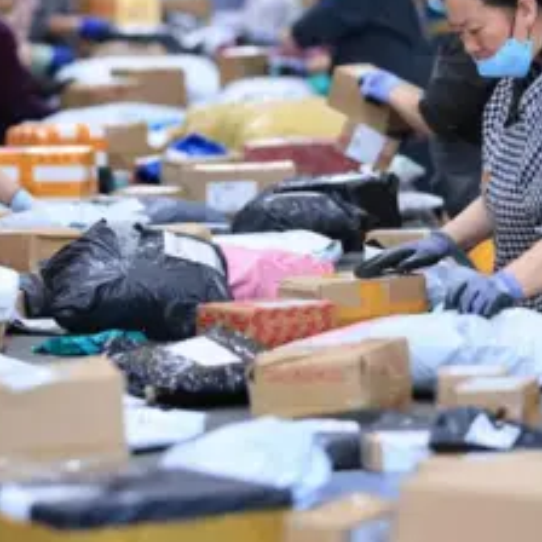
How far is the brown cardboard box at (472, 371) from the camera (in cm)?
571.8
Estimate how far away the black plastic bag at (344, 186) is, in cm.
902.8
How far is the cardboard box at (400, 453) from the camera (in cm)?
530.8
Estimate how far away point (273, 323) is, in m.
6.577
